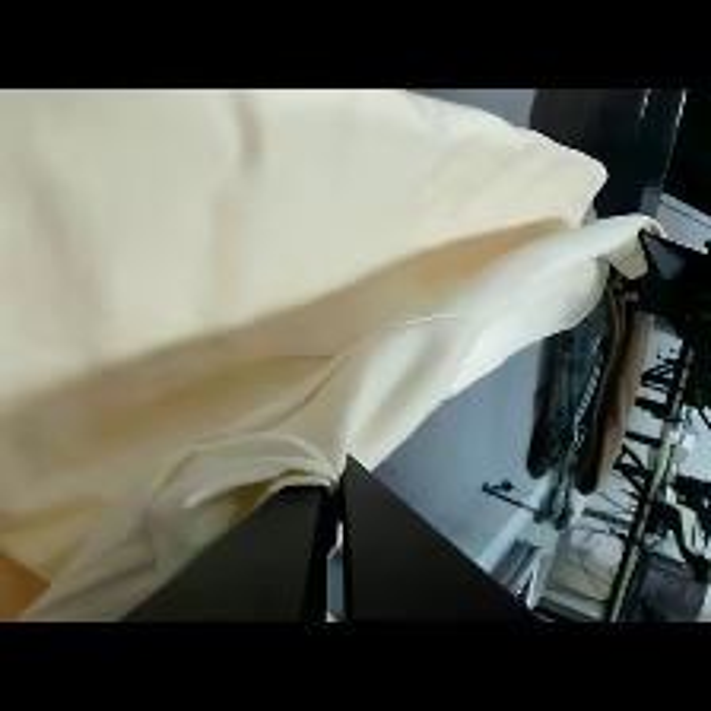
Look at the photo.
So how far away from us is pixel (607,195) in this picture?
about 81.3 cm
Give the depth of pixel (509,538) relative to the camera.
about 83.8 cm
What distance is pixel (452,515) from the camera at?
about 64.4 cm
